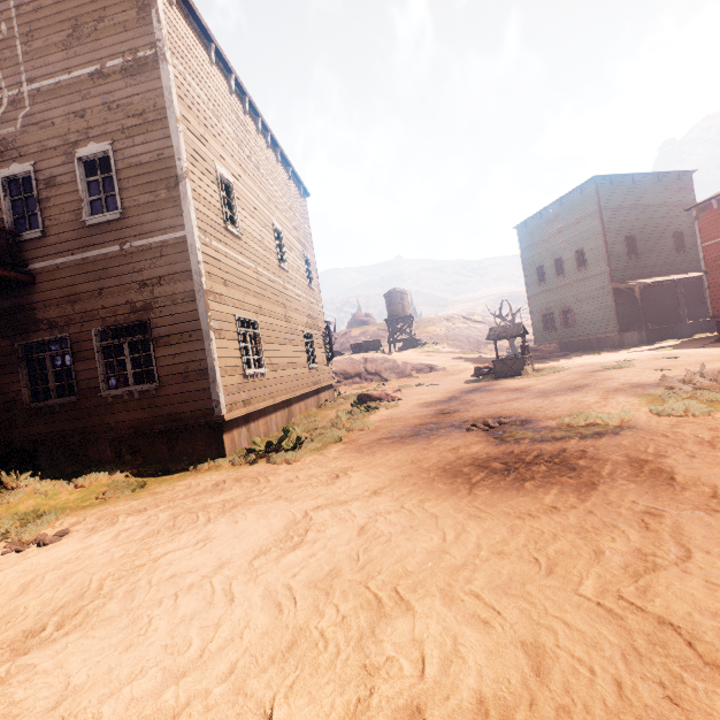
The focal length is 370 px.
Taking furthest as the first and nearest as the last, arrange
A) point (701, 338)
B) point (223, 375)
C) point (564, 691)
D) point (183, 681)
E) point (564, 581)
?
point (701, 338), point (223, 375), point (564, 581), point (183, 681), point (564, 691)

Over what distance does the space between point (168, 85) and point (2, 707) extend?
1005cm

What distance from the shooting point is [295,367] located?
43.9 ft

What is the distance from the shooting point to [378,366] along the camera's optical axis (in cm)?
2565

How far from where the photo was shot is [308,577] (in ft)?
9.78

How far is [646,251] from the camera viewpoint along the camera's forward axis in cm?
2440

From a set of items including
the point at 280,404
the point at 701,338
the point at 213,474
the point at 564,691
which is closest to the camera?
the point at 564,691

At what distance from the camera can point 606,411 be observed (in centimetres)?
700

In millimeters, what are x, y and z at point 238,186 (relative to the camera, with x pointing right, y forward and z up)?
(-3579, 10869, 5089)

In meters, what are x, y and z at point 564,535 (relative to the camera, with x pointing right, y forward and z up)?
(1.67, 3.00, -1.43)

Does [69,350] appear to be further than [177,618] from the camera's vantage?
Yes

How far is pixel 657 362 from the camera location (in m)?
12.4

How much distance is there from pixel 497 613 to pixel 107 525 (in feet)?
17.2

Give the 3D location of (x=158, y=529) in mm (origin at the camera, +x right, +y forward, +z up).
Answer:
(-2501, 4539, -2102)

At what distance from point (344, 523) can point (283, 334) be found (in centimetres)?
955

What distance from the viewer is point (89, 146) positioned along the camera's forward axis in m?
8.21

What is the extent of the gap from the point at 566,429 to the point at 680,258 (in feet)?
89.6

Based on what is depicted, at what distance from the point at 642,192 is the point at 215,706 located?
32.5 metres

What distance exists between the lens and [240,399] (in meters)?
8.84

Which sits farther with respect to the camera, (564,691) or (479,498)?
(479,498)

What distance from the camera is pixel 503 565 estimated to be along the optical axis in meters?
2.71

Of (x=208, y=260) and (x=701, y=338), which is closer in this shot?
(x=208, y=260)

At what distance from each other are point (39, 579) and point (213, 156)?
9.45 metres
